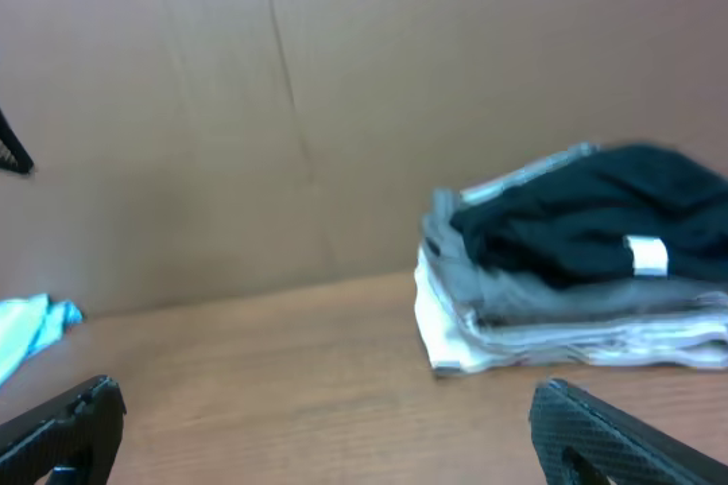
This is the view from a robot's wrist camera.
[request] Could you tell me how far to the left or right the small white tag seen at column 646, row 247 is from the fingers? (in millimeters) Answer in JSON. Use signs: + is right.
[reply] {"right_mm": 273}
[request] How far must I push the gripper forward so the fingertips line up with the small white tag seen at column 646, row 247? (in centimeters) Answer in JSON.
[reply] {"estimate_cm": 26.7}
